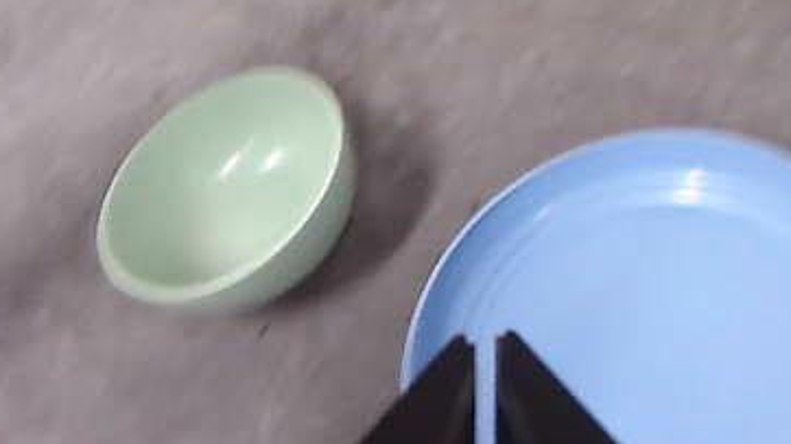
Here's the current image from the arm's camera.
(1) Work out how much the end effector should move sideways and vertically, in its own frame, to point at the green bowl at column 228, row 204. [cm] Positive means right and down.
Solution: -13.9, 16.2
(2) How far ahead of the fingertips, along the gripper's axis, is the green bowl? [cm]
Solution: 38.7
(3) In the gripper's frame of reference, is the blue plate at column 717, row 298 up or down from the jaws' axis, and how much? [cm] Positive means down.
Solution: 13.9
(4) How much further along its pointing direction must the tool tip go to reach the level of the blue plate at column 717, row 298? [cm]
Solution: 24.8
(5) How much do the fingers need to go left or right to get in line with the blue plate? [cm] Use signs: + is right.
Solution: 9.7
